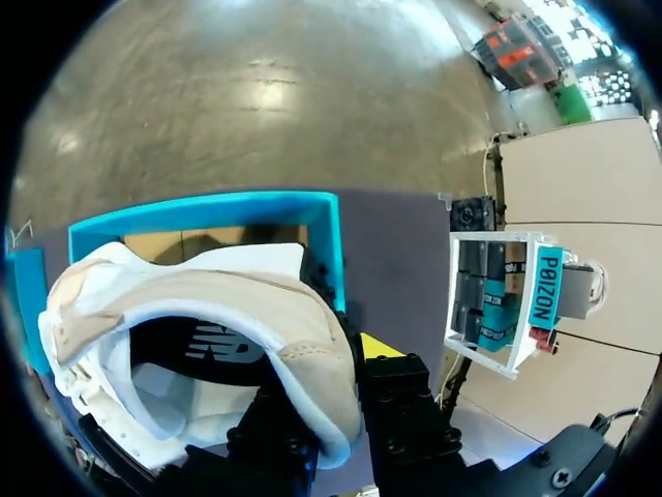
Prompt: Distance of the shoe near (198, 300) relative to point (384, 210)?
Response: ~0.371 m.

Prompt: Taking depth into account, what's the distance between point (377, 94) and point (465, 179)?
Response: ~0.987 m.

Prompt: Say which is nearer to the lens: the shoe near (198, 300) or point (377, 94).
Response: The shoe near (198, 300).

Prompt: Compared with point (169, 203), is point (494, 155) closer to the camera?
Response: No.

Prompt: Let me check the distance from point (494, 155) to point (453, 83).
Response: ~0.884 m.

